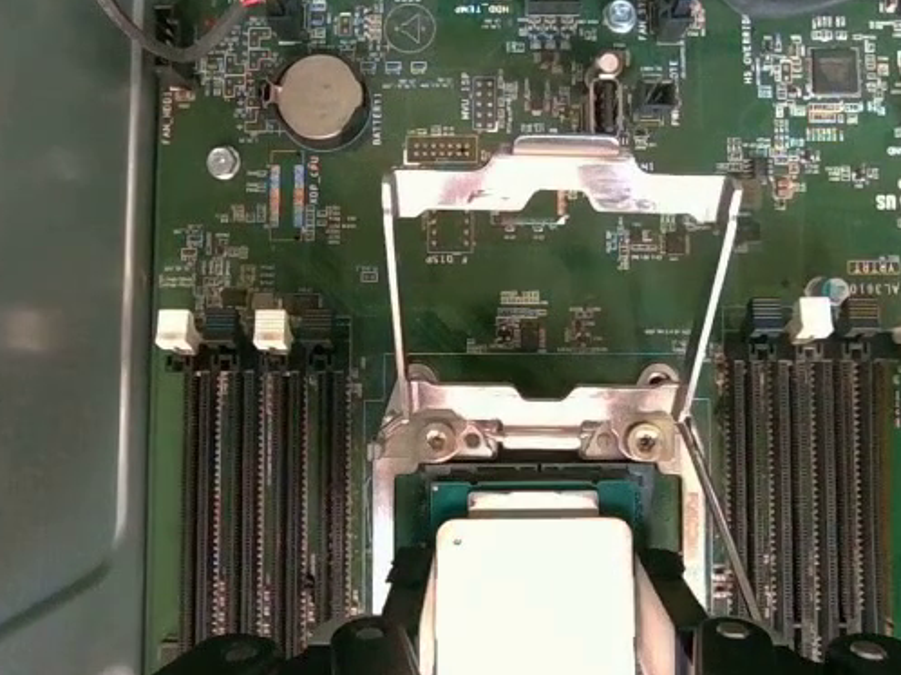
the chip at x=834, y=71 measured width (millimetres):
11
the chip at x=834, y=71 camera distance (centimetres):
17.1
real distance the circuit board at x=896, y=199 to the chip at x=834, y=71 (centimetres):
3.4
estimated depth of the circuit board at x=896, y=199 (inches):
6.7
